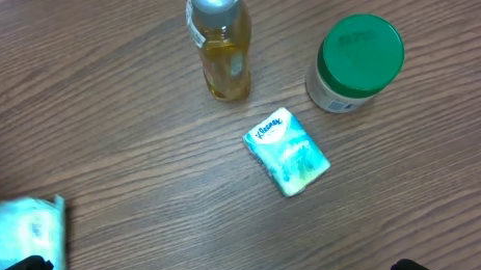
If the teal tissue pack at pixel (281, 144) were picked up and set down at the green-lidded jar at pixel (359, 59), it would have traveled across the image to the right.
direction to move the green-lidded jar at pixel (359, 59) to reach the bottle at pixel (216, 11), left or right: left
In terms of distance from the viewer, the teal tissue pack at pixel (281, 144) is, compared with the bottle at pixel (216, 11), farther.
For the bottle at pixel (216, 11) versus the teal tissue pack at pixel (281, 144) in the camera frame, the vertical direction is up.
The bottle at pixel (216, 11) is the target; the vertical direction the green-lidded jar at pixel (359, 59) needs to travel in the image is up.
